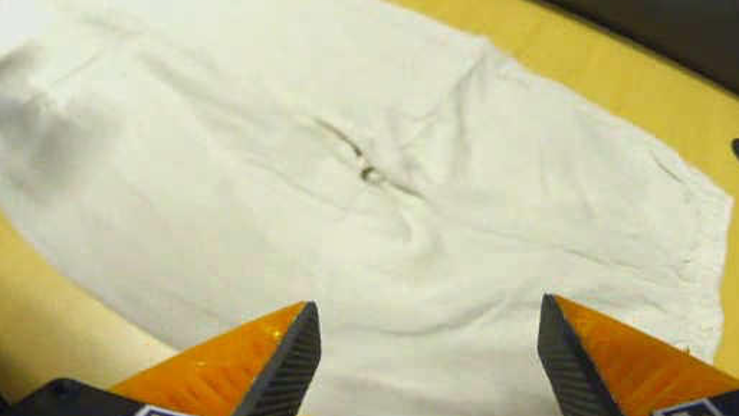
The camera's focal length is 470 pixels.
Checking: how far is point (226, 246) from my camera right now?
Looks like 27.0 centimetres.
Checking: how far is point (606, 173) from my camera right now?
Looks like 34.1 centimetres.
Checking: how far is point (295, 231) from my camera right now?
Looks like 28.0 centimetres.
Checking: how far is point (332, 164) from my camera right now?
Looks like 30.8 centimetres.
Checking: how far is point (36, 156) from my camera right now?
Looks like 28.4 centimetres.
